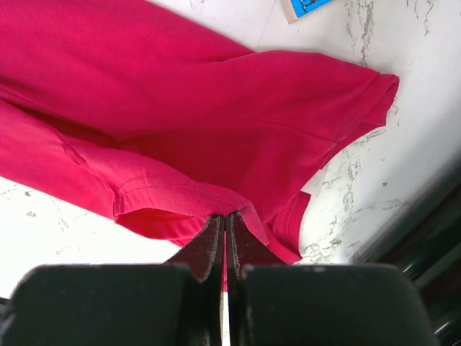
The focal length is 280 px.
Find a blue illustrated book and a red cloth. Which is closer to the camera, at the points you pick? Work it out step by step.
Blue illustrated book: pixel (298, 11), depth ≈ 20.0 cm
Red cloth: pixel (145, 119), depth ≈ 25.9 cm
Depths: 20.0 < 25.9
Answer: blue illustrated book
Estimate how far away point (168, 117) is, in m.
0.26
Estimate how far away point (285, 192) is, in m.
0.27
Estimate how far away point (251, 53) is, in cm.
23.2
